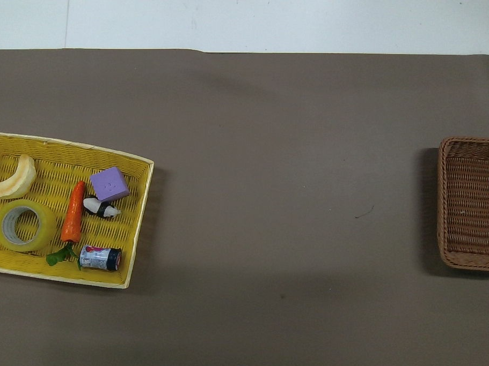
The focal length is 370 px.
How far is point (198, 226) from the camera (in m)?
0.87
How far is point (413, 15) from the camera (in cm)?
95.9
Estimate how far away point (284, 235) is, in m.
0.87
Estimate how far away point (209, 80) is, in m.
0.91
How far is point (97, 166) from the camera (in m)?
0.87
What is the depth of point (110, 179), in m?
0.81
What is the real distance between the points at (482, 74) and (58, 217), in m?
1.10
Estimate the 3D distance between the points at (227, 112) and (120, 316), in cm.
54.4
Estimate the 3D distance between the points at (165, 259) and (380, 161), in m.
0.57
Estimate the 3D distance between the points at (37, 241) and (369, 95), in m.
0.86
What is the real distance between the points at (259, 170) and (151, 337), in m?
0.46
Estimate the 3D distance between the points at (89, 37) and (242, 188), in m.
0.55
